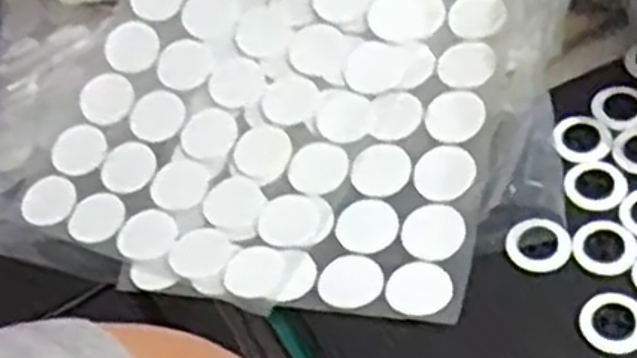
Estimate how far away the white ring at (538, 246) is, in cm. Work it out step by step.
Endpoints: (503, 247), (572, 247)
Real size: about 3.0 cm
Apparent size = 572 - 503 = 69 px
Focal length: about 950 px
Depth = focal length * real size / apparent size = 950 * 3.0 / 69 = 41.3 cm
